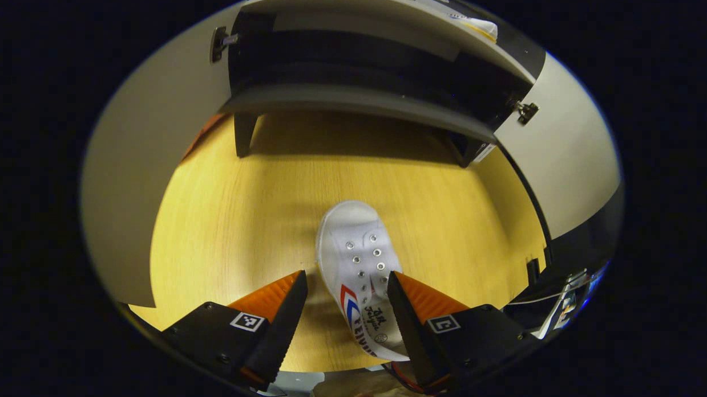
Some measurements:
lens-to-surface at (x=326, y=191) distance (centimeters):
25.6
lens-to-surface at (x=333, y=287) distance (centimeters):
15.3
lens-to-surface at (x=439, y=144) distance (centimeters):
39.8
